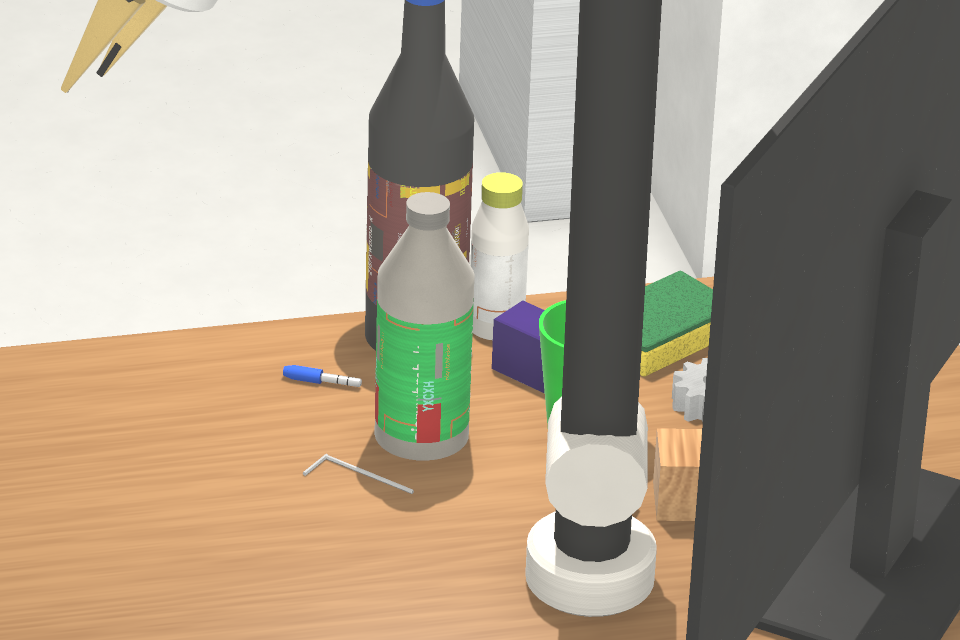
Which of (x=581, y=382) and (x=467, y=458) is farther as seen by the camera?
(x=467, y=458)

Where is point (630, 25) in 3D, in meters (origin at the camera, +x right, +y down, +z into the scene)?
(0.092, -0.179, 2.244)

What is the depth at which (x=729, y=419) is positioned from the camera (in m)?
2.17

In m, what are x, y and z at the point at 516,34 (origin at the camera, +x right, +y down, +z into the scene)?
(0.042, -0.332, 4.291)

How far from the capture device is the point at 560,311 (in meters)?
2.62

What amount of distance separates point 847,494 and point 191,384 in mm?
515

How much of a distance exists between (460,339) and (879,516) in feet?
1.05

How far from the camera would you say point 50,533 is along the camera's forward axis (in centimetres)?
252.8

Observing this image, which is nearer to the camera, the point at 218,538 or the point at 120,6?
the point at 120,6

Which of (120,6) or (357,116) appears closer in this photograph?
(120,6)

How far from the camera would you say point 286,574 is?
2.50m

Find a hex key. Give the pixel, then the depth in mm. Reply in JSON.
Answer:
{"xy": [357, 470], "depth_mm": 2599}

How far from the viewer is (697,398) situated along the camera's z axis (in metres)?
2.66

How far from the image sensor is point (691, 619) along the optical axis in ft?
7.30

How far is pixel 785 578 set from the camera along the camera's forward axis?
2371 mm

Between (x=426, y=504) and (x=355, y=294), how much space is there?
1.65m

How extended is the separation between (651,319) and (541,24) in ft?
4.98

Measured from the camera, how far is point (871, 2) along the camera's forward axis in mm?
4086
